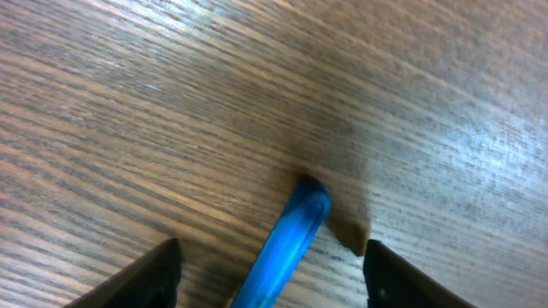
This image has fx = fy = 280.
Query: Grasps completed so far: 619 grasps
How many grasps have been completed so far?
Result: 619 grasps
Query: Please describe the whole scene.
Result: A slim blue object with a rounded end reaches up from the bottom edge of the view, lying over a brown wood-grain surface. Two dark, blurry gripper fingertips are at the bottom, one on each side of it. The rest of the surface in view is clear.
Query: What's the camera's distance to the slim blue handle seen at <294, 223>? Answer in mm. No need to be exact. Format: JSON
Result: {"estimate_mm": 84}
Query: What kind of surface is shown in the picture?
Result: A brown wood-grain surface
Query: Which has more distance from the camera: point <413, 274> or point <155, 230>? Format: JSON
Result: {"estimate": "point <155, 230>"}
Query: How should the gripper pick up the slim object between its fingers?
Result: Close gently on both sides, then lift
